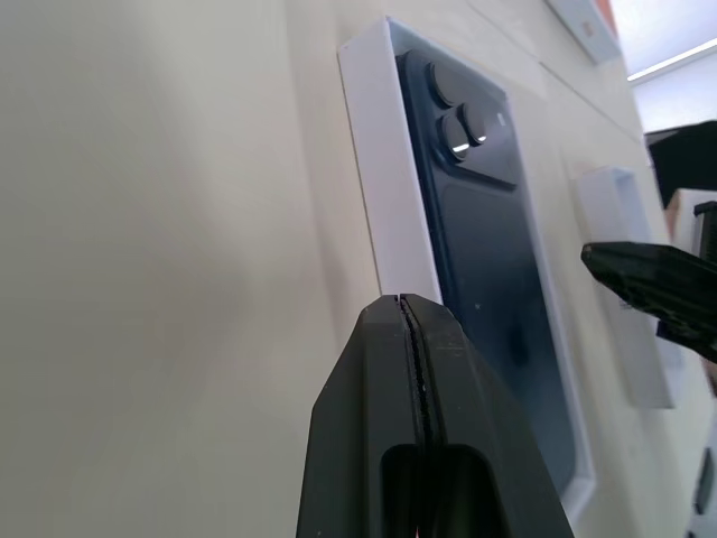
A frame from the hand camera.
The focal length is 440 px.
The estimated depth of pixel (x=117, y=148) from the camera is 87 millimeters.
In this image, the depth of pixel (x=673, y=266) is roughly 200 millimeters.
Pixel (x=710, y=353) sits 217 millimeters from the camera.
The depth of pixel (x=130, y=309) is 83 millimeters.
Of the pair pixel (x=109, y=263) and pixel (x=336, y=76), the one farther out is pixel (x=336, y=76).
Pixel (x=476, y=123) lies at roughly 163 millimeters from the camera.
